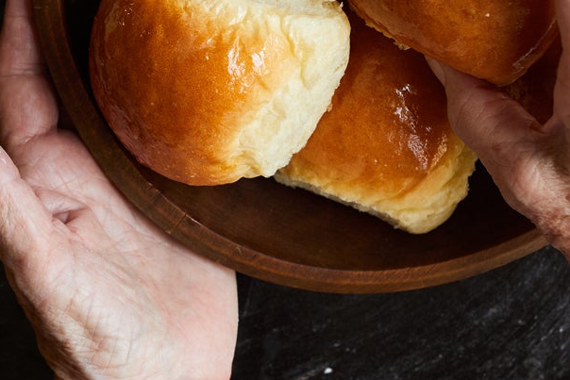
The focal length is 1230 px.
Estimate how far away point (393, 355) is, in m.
0.549
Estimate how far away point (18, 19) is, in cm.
46.1
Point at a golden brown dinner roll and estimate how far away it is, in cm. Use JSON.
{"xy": [215, 57], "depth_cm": 40.7}
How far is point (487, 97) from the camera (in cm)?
40.7
